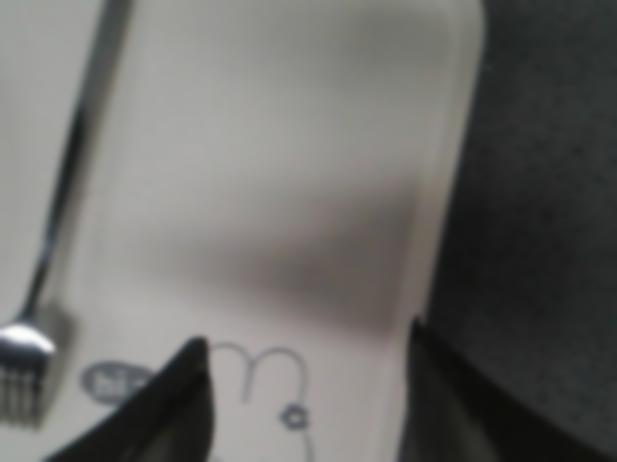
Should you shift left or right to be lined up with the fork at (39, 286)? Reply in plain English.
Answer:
It's left for the fork at (39, 286).
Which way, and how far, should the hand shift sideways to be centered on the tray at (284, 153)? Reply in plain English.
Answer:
Probably 1.0cm left.
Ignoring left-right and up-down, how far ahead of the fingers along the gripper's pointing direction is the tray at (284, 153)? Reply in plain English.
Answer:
Still 9.8cm.
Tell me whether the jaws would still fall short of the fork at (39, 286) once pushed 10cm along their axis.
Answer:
nope
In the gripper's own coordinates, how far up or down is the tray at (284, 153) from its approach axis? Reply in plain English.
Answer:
Moving 3.1cm up aligns it.
